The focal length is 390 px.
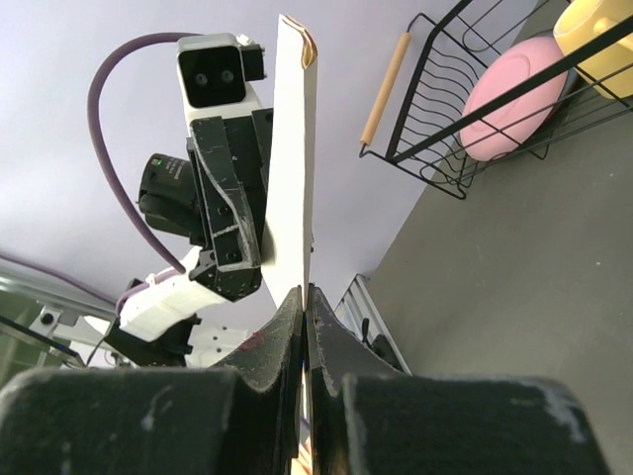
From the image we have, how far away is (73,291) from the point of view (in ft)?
2.67

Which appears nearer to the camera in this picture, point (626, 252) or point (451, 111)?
point (626, 252)

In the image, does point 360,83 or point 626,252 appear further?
point 360,83

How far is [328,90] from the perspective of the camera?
73.3 cm

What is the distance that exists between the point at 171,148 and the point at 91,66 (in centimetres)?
18.2

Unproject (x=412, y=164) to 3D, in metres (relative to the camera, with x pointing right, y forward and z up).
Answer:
(0.203, 0.817, 0.160)

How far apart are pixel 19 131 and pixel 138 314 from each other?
0.45 m

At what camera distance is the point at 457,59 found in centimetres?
72.8

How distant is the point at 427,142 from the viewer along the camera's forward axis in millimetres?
528

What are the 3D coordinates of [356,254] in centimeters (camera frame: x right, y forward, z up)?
(9.2, 88.9, -3.2)

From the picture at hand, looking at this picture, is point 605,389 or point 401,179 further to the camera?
point 401,179

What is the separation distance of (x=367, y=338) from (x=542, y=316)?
1.216 ft

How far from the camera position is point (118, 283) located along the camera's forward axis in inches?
32.36

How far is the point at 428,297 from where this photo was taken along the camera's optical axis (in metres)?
0.65

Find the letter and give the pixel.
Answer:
(292, 148)

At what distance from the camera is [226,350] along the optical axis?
56.1 cm

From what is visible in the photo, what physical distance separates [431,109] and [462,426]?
80.8 centimetres

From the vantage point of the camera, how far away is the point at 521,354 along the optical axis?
0.45 meters
